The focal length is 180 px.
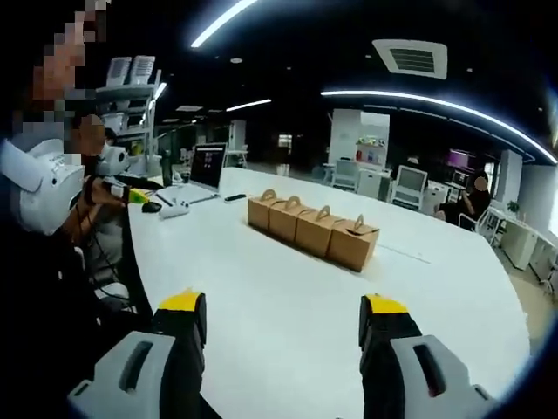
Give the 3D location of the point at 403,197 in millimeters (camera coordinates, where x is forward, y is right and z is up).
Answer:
(2249, 1724, 177)

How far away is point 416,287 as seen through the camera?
320 mm

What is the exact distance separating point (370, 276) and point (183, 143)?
253.64 inches

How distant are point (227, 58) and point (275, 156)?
337.5 cm

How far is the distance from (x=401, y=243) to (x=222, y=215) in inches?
25.47

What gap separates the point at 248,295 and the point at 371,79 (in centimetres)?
369.1

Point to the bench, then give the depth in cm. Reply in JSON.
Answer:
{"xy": [288, 270], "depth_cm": 39.3}

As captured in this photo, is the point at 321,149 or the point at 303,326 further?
the point at 321,149

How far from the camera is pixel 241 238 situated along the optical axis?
50.8 centimetres

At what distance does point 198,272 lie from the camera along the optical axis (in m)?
0.350

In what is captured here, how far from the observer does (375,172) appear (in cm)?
306.9

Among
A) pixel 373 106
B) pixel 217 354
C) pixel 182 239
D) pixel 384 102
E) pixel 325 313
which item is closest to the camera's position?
pixel 217 354

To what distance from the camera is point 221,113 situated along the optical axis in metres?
5.218

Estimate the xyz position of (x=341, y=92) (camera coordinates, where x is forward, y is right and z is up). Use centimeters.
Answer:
(340.6, 130.5, 264.2)

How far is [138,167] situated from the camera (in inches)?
65.06

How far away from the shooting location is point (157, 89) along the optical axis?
1.403m

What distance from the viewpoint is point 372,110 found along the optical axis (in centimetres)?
428.7

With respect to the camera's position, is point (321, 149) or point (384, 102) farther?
point (321, 149)
